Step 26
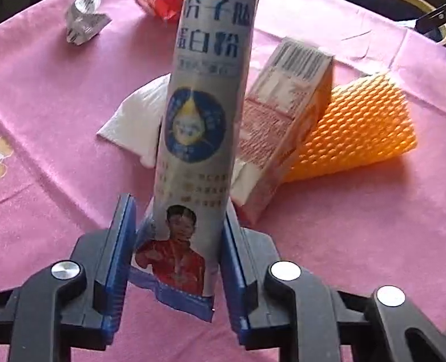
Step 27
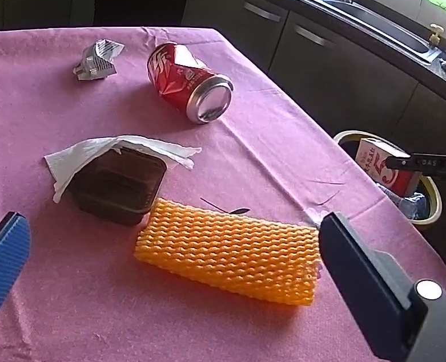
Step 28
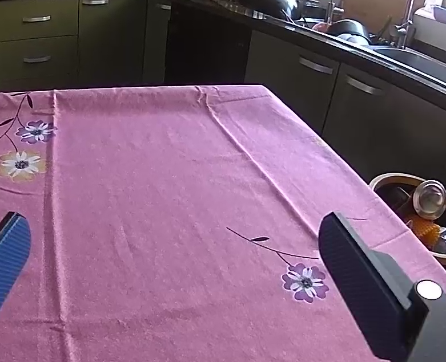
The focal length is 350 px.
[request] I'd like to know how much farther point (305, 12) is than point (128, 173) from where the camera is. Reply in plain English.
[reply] by 39.6 inches
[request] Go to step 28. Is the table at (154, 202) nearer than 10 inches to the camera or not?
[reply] No
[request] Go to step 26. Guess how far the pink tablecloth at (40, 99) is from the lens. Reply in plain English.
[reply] The pink tablecloth at (40, 99) sits about 11.8 inches away.
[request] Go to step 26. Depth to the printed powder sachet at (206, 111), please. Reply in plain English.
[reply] 3.4 inches.
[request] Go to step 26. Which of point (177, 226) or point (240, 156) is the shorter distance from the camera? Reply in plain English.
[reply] That's point (177, 226).
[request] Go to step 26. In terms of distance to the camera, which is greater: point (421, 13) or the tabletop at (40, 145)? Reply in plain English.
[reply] Point (421, 13), I'd say.
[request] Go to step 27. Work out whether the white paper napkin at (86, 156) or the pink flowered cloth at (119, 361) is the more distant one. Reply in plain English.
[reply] the white paper napkin
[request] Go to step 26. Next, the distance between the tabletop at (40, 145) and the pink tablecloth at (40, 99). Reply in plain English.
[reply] Estimated: 2.5 inches.
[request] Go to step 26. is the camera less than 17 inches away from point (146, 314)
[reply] Yes
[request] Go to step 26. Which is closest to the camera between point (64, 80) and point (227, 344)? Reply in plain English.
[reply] Point (227, 344).
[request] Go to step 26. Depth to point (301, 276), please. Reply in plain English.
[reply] I'd estimate 3.1 inches.
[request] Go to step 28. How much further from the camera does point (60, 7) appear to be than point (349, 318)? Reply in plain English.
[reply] It's 46.3 inches deeper.
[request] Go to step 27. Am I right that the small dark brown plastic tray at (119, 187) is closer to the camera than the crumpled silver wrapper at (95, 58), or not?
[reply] Yes
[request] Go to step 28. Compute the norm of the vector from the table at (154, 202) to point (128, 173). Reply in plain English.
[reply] About 2.5 inches apart.
